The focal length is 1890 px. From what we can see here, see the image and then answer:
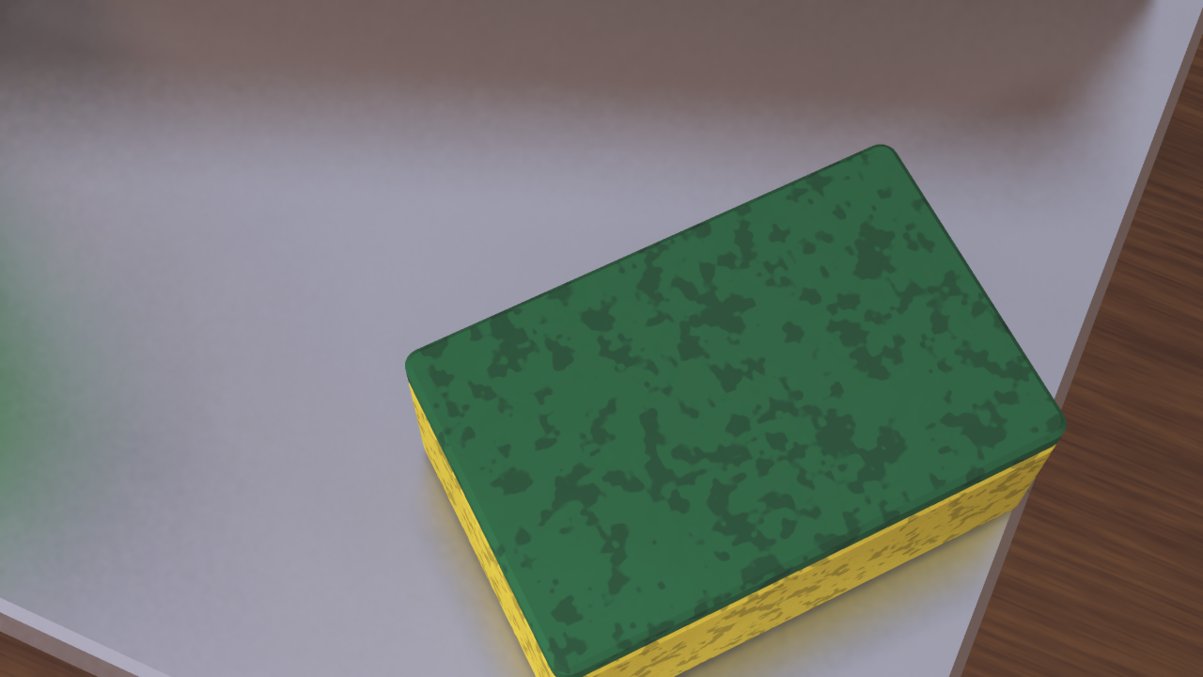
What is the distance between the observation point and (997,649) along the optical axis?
1.14m

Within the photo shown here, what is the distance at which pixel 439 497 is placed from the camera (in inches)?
13.08

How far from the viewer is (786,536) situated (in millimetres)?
290

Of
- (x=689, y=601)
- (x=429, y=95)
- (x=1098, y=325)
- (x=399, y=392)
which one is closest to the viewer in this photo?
(x=689, y=601)

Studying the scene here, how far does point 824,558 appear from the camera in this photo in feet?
0.96

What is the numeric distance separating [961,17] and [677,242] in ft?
0.32

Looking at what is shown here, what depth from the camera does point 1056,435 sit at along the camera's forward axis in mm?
297

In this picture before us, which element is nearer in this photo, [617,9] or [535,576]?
[535,576]

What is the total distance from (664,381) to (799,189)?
0.04m

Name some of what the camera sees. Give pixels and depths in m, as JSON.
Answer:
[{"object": "sponge", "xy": [731, 424], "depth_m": 0.297}]

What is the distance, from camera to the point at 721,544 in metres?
0.29

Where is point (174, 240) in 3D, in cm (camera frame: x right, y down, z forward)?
(-8.0, -1.8, 35.2)

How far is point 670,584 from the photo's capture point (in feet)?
0.94

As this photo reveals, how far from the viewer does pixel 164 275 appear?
350 mm

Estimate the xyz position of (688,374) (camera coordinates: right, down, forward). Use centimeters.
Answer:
(1.4, 0.6, 30.1)

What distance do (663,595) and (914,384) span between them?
5.3 centimetres
